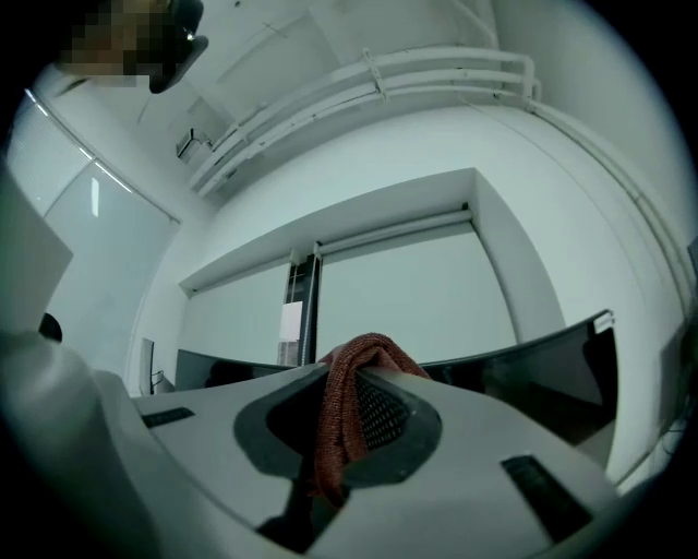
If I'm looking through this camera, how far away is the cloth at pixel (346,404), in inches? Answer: 3.7 in.
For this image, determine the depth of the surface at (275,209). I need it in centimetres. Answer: 81.7 cm.
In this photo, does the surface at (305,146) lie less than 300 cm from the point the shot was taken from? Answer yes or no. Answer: Yes.
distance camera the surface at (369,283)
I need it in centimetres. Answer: 64.6 cm.
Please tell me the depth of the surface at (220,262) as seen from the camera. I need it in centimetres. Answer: 90.6 cm.
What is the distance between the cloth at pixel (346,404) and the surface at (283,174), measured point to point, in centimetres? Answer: 142.3 cm.
